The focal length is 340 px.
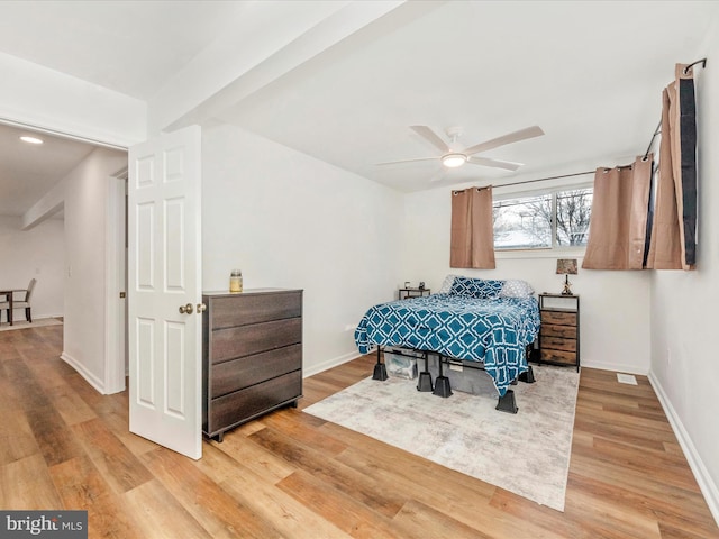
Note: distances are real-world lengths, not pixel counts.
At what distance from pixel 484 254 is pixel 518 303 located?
3.95 feet

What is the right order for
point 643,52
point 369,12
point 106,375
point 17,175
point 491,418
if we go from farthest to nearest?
point 17,175 → point 106,375 → point 491,418 → point 643,52 → point 369,12

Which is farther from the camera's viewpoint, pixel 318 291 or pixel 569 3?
pixel 318 291

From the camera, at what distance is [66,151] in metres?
3.68

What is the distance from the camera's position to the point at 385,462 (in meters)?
2.12

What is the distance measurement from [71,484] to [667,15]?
406cm

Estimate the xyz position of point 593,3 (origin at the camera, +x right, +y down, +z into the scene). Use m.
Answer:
(1.16, -1.31, 1.68)

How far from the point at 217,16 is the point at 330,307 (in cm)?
306

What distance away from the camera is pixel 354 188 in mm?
4672

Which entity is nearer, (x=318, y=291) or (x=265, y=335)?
(x=265, y=335)

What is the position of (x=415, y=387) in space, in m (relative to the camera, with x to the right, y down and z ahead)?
(0.55, 1.17, 3.36)

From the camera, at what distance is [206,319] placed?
2.34 m

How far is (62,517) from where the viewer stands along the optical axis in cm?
163

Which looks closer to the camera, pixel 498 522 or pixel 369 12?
pixel 369 12

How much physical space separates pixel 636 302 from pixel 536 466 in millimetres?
2966

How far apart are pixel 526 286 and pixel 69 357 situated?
588cm

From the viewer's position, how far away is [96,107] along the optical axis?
2.37 m

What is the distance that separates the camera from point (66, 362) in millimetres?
4316

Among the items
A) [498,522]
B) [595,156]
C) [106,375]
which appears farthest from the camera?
[595,156]

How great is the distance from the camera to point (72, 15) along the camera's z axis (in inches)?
69.6

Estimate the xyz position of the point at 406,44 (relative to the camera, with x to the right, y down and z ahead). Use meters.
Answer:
(0.27, -1.30, 1.97)

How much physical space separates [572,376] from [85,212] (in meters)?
5.77

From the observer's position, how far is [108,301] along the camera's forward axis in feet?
10.9
